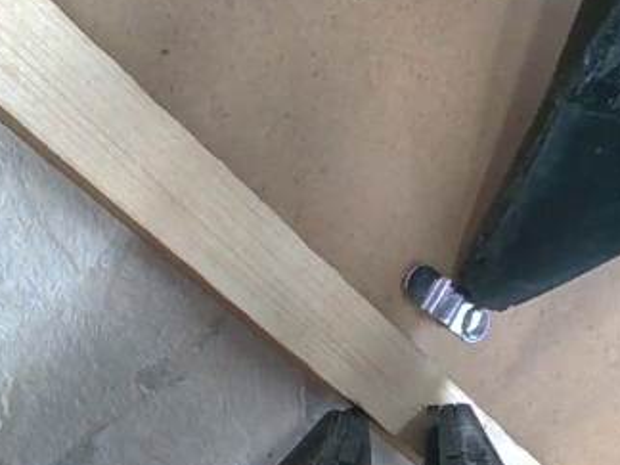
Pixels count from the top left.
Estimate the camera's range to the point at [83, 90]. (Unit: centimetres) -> 11.7
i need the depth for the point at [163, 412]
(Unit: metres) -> 0.146
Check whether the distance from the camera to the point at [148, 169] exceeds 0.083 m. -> Yep
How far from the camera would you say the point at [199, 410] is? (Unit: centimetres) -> 14.8
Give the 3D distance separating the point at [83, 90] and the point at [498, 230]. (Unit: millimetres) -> 71
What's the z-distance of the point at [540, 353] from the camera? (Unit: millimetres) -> 167
